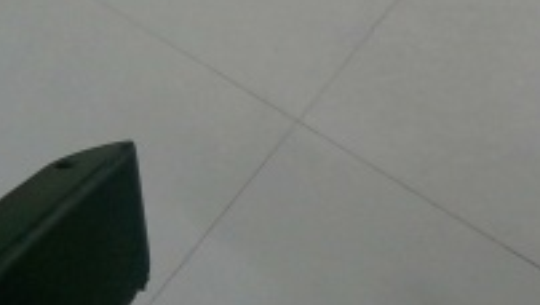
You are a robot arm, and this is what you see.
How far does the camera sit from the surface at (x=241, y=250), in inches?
7 in.
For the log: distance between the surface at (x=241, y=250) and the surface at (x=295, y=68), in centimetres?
7 cm.
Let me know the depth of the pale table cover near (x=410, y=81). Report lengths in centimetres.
19 cm.
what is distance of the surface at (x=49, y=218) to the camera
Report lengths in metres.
0.07 m.
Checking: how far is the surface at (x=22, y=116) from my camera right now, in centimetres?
22 cm.
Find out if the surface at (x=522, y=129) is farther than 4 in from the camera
Yes.
